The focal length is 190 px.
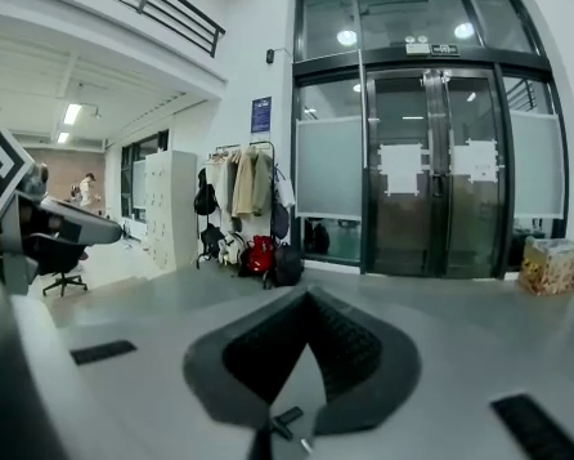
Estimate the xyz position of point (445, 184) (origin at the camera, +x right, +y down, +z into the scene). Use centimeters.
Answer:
(173.6, -42.7, 168.0)

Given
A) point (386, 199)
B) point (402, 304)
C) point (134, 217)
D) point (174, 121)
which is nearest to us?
point (402, 304)

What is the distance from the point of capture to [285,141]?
2.221 m

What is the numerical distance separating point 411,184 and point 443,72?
1432 mm

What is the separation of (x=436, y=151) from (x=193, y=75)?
10.195 ft

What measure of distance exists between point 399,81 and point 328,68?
2.984ft

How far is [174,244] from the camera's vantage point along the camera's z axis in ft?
8.969

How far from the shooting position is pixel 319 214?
248.1 centimetres

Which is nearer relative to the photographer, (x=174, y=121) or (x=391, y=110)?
(x=391, y=110)

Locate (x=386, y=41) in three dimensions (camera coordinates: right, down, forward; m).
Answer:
(1.233, -2.320, 1.524)

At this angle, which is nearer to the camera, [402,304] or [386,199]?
[402,304]

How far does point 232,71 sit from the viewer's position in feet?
7.310

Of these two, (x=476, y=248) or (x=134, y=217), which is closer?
(x=476, y=248)

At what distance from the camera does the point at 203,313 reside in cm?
158.5

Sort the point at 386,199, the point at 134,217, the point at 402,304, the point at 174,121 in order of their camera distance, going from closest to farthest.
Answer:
the point at 402,304 → the point at 386,199 → the point at 174,121 → the point at 134,217

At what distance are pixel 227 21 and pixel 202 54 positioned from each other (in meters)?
1.296

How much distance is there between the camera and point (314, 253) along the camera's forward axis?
8.718ft

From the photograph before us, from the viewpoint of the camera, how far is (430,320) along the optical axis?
130.6 cm

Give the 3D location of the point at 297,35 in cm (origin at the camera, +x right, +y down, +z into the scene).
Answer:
(9.1, -280.5, 196.0)

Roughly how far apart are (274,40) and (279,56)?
310 millimetres

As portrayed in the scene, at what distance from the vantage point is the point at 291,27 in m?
1.860

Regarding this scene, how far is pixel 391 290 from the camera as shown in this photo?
1.848 metres

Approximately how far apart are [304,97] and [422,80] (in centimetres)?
154.2
